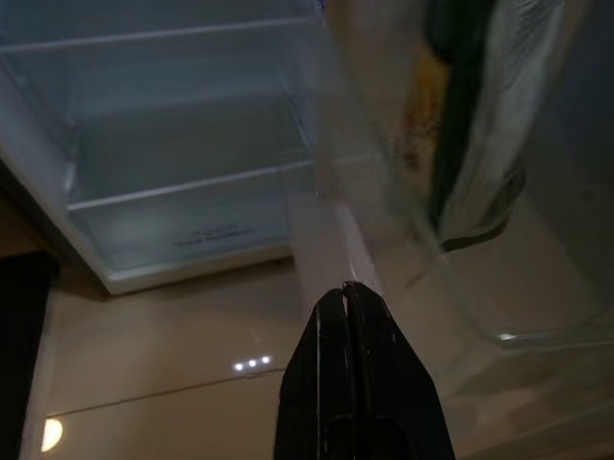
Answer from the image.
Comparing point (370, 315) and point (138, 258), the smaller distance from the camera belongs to point (370, 315).
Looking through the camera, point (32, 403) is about 77.8 centimeters away.
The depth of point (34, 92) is 62.8 centimeters.
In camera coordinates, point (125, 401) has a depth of 79.0 centimeters.
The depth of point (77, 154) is 73.5 centimeters.
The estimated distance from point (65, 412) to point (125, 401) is 11.3 centimeters.
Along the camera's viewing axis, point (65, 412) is 78.0 centimeters out.
